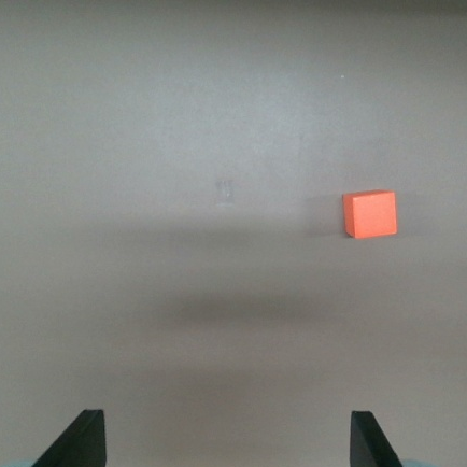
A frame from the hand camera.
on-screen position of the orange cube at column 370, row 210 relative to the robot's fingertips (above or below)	above
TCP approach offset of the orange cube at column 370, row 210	33.3 centimetres
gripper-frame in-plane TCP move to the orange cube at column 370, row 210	14.5 centimetres to the right, 9.5 centimetres up
